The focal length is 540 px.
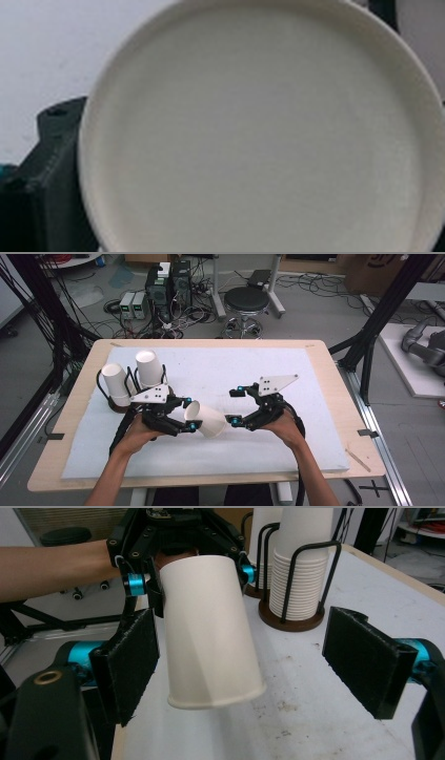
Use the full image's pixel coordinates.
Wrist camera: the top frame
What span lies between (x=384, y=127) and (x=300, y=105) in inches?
0.52

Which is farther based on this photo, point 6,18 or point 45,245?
point 6,18

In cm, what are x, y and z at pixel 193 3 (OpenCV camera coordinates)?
(-0.4, -1.8, 8.0)

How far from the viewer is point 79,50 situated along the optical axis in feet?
1.327

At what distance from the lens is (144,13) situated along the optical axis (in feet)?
1.561

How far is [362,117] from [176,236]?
3.4cm

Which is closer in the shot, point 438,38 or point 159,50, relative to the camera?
point 159,50

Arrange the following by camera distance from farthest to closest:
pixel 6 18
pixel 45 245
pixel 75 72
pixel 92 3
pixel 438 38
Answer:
pixel 438 38 > pixel 92 3 > pixel 6 18 > pixel 75 72 > pixel 45 245

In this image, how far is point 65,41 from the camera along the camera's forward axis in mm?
412

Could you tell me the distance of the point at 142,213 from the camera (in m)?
0.081

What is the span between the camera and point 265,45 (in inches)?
3.28

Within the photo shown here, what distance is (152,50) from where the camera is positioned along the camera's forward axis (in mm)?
81

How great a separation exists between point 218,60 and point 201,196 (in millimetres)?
21

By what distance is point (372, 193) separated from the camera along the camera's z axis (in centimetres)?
8.3

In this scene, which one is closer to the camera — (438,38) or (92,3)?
(92,3)

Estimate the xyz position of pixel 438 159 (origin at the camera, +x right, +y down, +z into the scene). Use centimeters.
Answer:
(3.2, 0.5, 7.9)

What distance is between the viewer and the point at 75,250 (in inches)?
3.34

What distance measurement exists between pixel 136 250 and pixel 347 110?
3.9cm

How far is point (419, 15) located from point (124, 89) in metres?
2.432

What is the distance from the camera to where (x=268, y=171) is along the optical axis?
83 mm

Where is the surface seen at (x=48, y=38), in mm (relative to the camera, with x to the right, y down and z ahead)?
(-135, -68, 412)

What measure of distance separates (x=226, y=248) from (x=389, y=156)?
2.9 cm

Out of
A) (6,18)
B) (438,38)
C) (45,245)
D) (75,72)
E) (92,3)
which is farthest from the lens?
(438,38)
